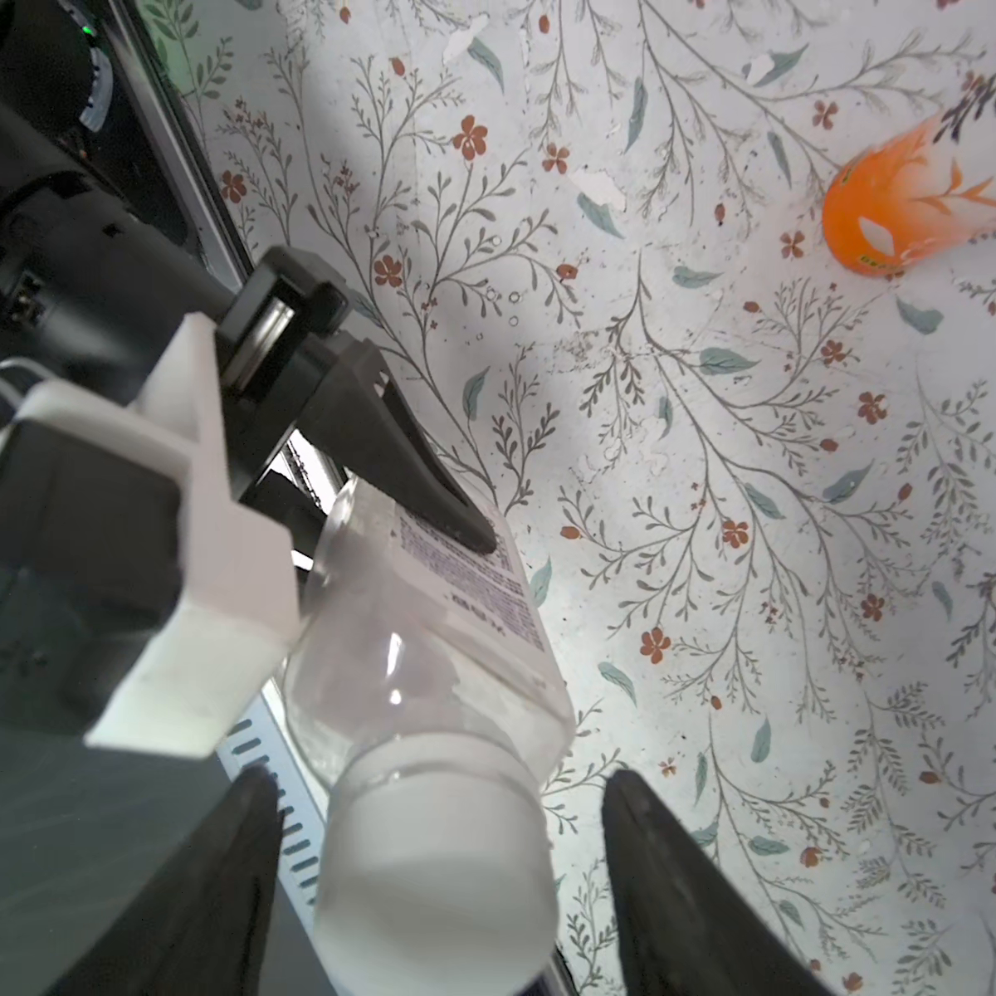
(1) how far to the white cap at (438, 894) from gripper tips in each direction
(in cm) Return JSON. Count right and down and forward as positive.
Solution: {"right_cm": -0.1, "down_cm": 0.0, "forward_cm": -1.3}
